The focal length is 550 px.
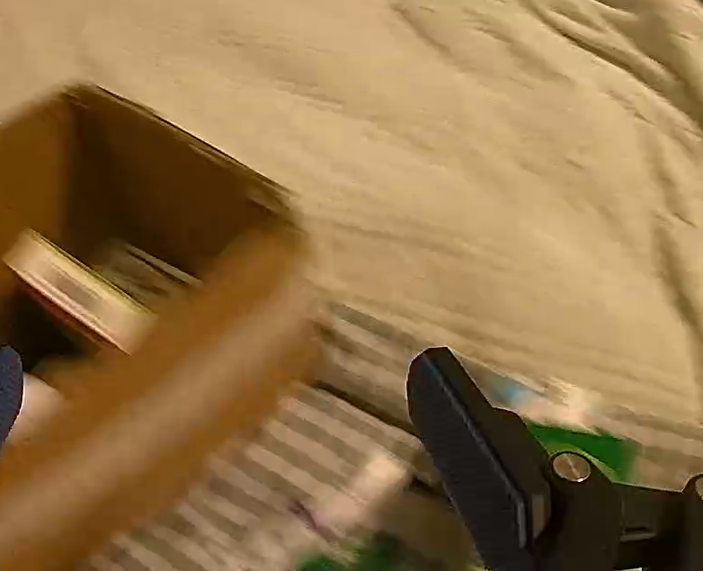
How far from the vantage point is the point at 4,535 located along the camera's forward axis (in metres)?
0.178

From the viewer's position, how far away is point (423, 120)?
0.457m

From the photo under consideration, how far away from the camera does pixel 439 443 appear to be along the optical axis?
0.104m

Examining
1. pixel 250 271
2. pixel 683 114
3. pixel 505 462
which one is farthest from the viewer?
pixel 683 114

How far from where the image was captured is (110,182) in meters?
0.348

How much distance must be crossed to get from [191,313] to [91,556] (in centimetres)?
16.9

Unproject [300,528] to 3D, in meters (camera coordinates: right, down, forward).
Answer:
(-0.022, 0.137, 0.291)

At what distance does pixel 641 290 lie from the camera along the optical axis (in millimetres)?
365

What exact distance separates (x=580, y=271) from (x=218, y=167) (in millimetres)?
262

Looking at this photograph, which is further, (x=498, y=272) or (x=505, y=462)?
(x=498, y=272)

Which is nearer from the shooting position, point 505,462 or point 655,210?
point 505,462

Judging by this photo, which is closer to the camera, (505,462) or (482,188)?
(505,462)

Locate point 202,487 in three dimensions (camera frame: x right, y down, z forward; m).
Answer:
(-0.080, 0.120, 0.300)

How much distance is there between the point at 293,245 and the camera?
229 millimetres

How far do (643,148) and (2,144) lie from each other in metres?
0.510

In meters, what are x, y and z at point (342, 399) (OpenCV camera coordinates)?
(-0.003, 0.070, 0.336)

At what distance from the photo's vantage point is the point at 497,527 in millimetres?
82

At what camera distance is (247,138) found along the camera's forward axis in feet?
1.449

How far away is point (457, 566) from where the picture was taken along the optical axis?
0.279m

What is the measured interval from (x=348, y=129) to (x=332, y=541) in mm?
316

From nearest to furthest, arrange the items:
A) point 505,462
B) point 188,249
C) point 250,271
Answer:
1. point 505,462
2. point 250,271
3. point 188,249

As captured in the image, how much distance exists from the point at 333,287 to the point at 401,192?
0.095 m

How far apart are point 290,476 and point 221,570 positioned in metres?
0.069
